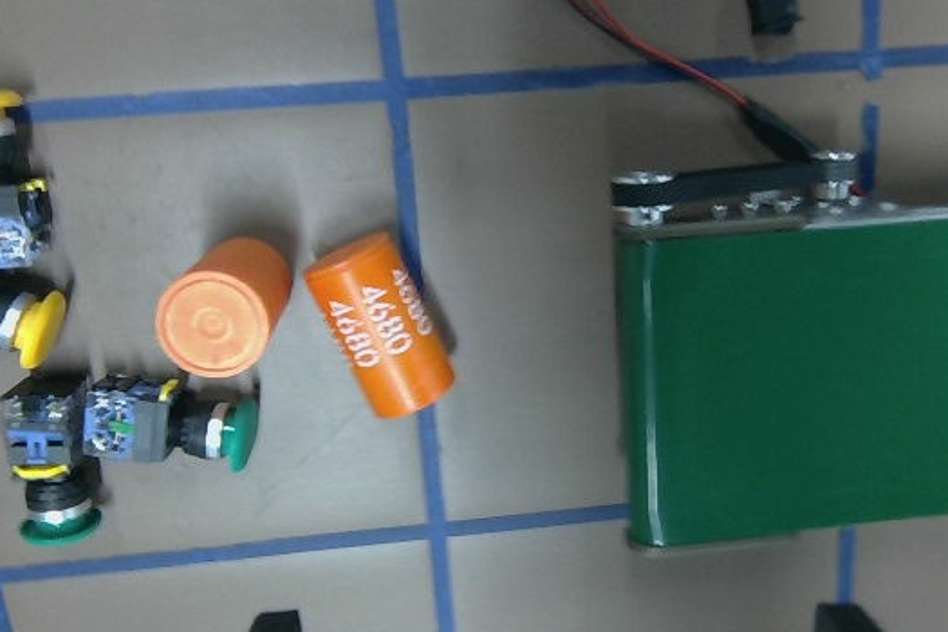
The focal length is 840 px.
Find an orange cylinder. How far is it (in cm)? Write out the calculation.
Pixel: (363, 288)
Opposite edges: (342, 247), (422, 407)
Size in the image = sqrt((422 - 342)^2 + (407 - 247)^2) = 179 px
Real size: about 8.4 cm
Distance = focal length * real size / size in the image = 840 * 8.4 / 179 = 39.4 cm
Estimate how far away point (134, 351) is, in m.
0.423
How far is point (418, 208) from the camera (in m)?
0.420
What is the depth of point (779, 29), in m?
0.407
